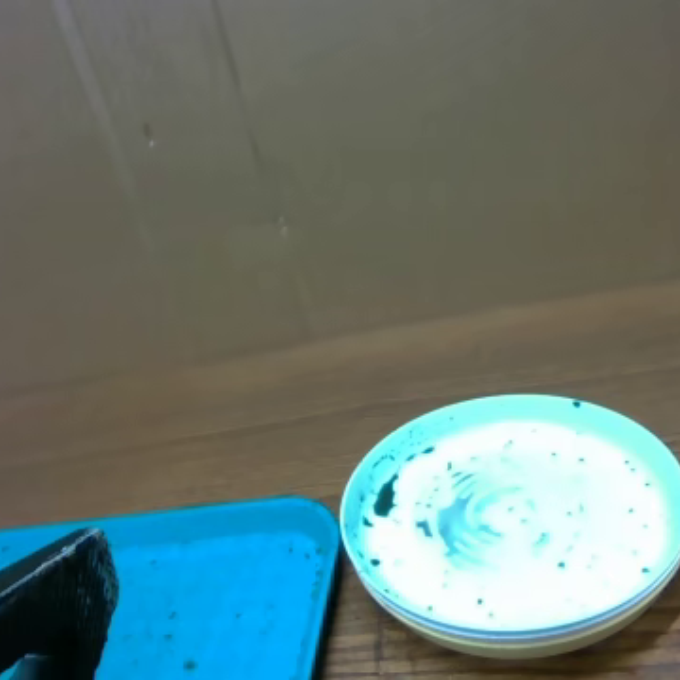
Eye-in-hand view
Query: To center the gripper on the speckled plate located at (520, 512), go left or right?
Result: Right for the speckled plate located at (520, 512).
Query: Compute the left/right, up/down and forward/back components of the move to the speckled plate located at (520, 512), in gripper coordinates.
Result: It's 6.3 cm right, 15.9 cm down and 19.8 cm forward in the gripper's frame.
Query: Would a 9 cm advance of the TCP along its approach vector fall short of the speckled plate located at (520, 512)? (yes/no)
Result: yes
